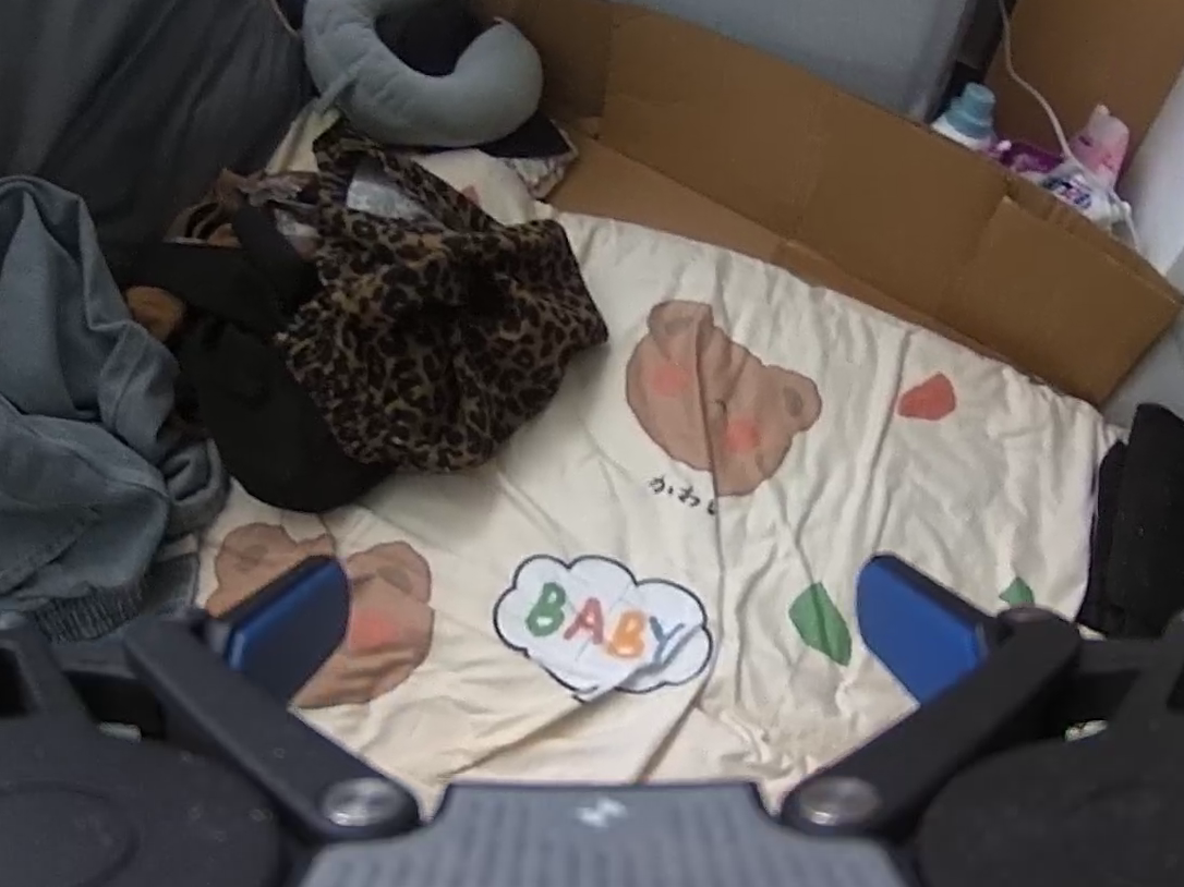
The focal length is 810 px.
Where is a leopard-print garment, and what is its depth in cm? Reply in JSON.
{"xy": [430, 340], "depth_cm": 64.3}
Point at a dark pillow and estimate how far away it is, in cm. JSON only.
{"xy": [103, 45], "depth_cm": 58.8}
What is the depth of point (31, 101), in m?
0.554
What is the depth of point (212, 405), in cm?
61.0
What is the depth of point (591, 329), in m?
0.760
